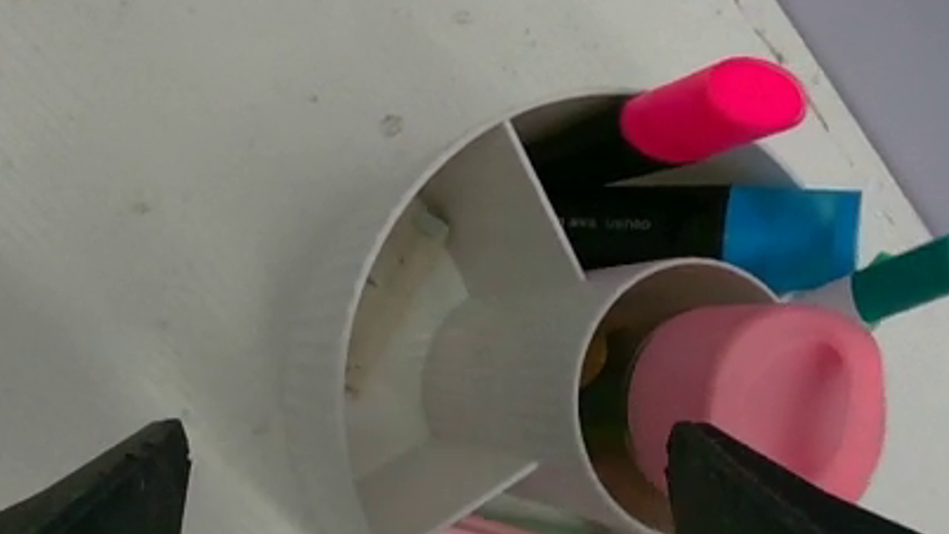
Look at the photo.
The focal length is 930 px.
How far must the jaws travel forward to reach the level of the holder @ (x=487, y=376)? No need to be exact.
Estimated 2 in.

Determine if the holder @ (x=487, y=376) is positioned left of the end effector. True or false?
false

